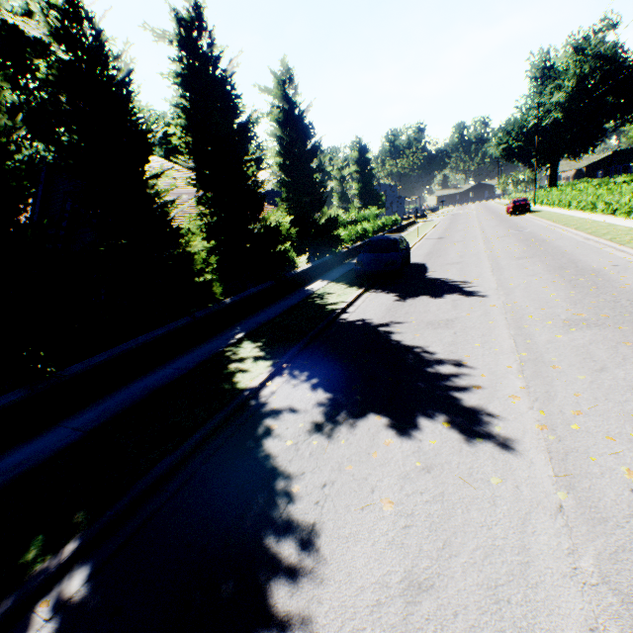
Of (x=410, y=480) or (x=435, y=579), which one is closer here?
(x=435, y=579)

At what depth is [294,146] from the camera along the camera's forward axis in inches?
688

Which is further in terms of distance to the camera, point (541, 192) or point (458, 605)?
point (541, 192)

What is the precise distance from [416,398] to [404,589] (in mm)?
2740

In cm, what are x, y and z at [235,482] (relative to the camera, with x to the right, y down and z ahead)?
(-99, 203, 388)

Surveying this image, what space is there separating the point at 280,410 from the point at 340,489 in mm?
1942

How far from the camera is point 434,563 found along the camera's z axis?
8.69 feet

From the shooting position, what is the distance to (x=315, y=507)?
11.0 ft

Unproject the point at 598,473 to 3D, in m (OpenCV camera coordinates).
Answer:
(2.86, 1.59, 3.21)

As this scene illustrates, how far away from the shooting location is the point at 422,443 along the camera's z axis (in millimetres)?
3988

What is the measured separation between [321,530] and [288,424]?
6.09 ft

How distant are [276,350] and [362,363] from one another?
7.16 feet

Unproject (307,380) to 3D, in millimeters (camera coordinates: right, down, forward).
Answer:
(-181, 1228, 6094)

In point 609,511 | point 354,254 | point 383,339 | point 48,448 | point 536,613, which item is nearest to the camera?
point 536,613

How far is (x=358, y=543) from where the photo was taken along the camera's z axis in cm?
291

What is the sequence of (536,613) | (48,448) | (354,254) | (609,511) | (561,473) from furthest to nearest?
(354,254), (48,448), (561,473), (609,511), (536,613)

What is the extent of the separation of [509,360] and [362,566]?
14.3 feet

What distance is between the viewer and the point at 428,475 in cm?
351

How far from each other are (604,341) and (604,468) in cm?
347

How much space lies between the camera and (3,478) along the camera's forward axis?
451 cm

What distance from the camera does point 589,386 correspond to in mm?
4551

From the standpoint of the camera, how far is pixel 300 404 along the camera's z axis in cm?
533

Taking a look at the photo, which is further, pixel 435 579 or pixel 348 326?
pixel 348 326
